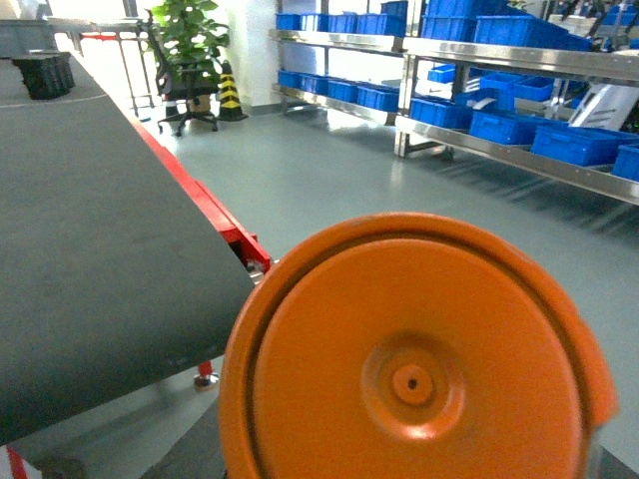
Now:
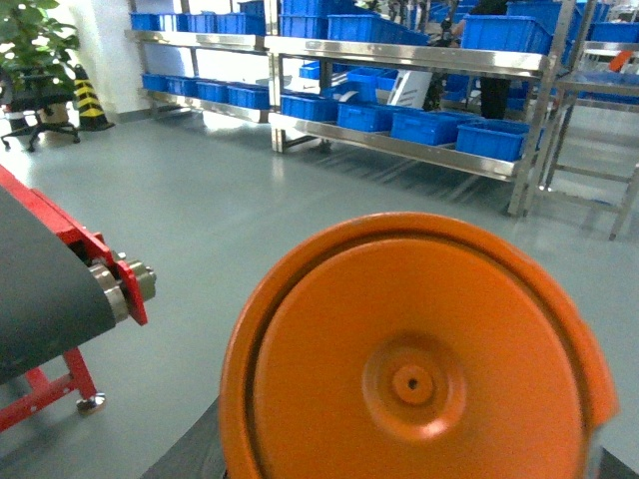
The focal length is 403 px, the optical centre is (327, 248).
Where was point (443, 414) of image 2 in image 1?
moved
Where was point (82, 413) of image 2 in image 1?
[197, 388]
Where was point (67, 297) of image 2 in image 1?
[230, 303]
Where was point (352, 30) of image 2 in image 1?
[504, 33]
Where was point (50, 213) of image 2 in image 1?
[212, 207]
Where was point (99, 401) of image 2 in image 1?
[213, 380]
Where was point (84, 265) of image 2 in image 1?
[244, 270]
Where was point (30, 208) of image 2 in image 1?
[196, 200]
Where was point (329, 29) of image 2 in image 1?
[477, 31]
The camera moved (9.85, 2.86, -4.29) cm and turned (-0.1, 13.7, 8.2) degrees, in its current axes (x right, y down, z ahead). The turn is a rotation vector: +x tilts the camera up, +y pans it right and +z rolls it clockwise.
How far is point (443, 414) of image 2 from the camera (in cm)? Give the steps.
In image 1: it moved, so can't triangulate
Estimated depth ≈ 7.8 cm
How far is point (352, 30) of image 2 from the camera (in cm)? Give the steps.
In image 1: (504, 33)
Lens distortion: small
Corrected for the turn = (504, 33) rotated by (0.1, -13.7, -8.2) degrees = (369, 30)
Disparity in x = 369 - 352 = 17 px
Pixels from centre = 369 - 327 = 42 px
Depth = (focal length * move right - pixels from centre * move ahead) / disparity = (403 * 9.85 - 42 * (-4.29)) / 17 = (3969.55 - (-180.18)) / 17 = 4149.73 / 17 = 244.1 cm
